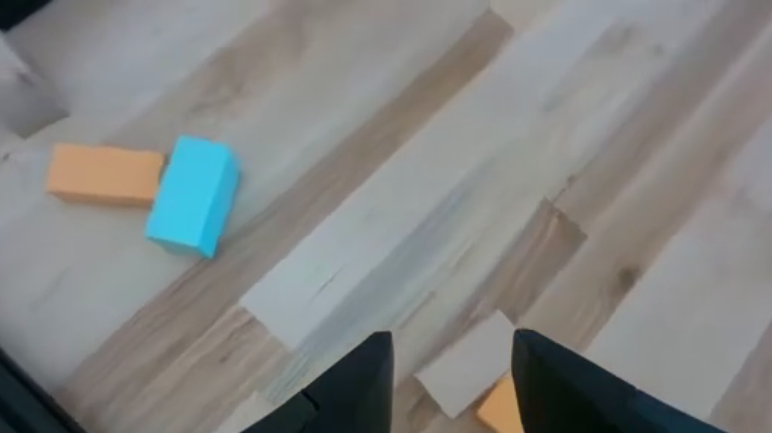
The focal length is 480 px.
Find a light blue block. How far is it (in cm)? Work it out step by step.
Location: (192, 206)
Edge pixels: (177, 251), (213, 143)
Span in pixels = √((213 - 177)² + (251 - 143)²) = 114 px
Physical span ≈ 6.3 cm
Depth = focal length · physical span / span in pixels = 480 · 6.3 / 114 = 26.5 cm
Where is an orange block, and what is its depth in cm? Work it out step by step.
Location: (103, 175)
Edge pixels: (48, 170), (158, 180)
Span in pixels = √((158 - 48)² + (180 - 170)²) = 110 px
Physical span ≈ 6.1 cm
Depth = focal length · physical span / span in pixels = 480 · 6.1 / 110 = 26.6 cm
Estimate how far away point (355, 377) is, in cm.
8.0
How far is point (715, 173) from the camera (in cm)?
34.3
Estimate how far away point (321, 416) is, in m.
0.07
